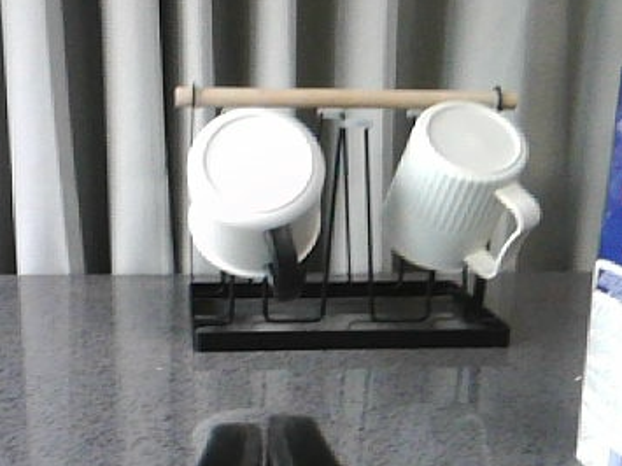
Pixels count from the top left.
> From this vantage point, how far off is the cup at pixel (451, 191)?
554 millimeters
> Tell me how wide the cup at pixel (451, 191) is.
98 millimeters
